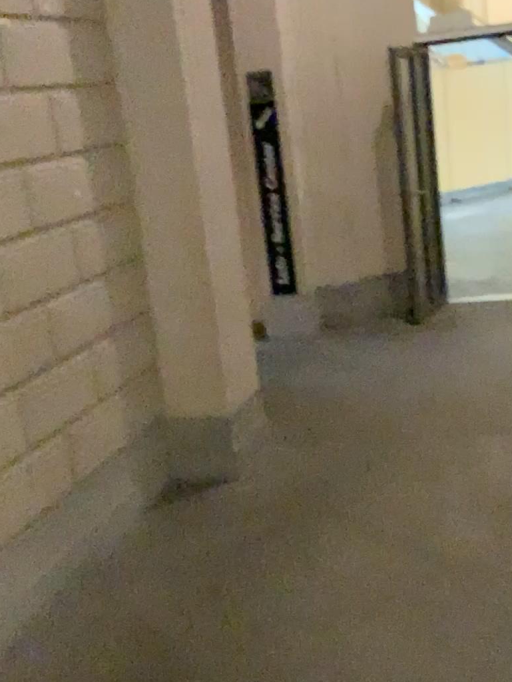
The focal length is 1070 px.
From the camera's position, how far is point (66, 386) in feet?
15.6

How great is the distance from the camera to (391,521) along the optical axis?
15.4ft

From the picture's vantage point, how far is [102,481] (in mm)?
5013

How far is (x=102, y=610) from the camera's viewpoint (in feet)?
13.7

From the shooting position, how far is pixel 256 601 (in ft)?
13.5

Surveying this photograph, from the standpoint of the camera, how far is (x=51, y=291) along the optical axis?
4.63 metres
